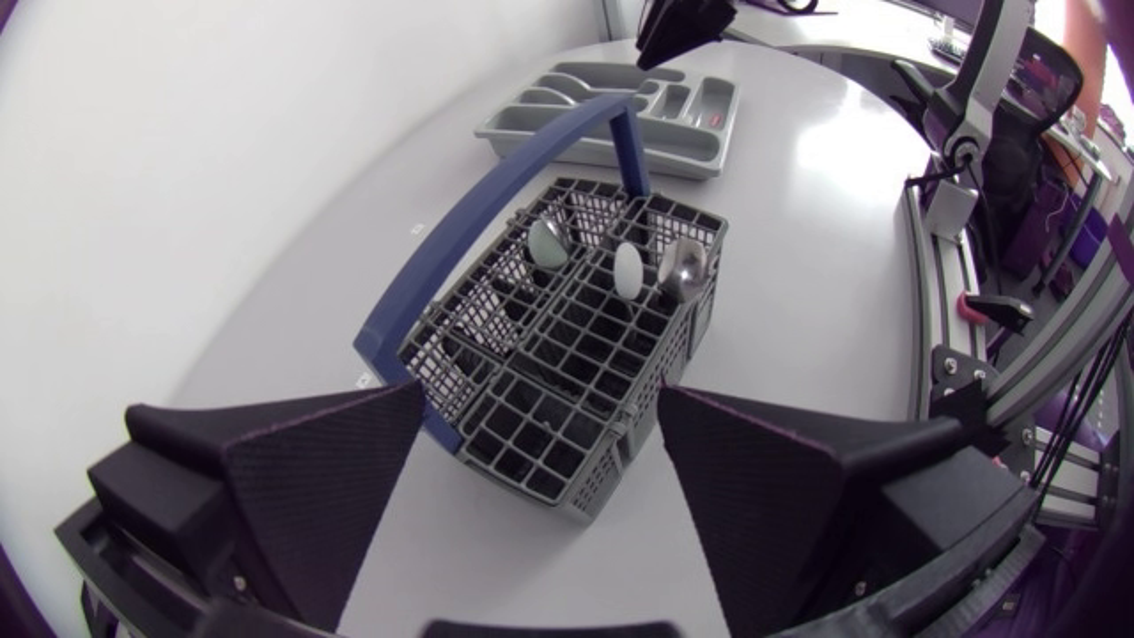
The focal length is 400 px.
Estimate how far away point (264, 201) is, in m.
0.555
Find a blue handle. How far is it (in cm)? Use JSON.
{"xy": [443, 248], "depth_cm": 15.3}
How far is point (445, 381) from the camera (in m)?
0.239
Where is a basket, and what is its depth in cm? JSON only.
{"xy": [541, 357], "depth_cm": 22.8}
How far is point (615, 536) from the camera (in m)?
0.251
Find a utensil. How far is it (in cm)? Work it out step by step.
Position in the image: (683, 272)
Opposite edges: (677, 302), (689, 239)
Size in pixels = sqrt((689 - 677)**2 + (302 - 239)**2) = 64 px
Actual size ~ 3.5 cm
Distance from the camera = focal length * actual size / size in pixels = 400 * 3.5 / 64 = 21.9 cm
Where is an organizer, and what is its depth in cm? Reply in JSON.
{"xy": [670, 121], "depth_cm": 49.2}
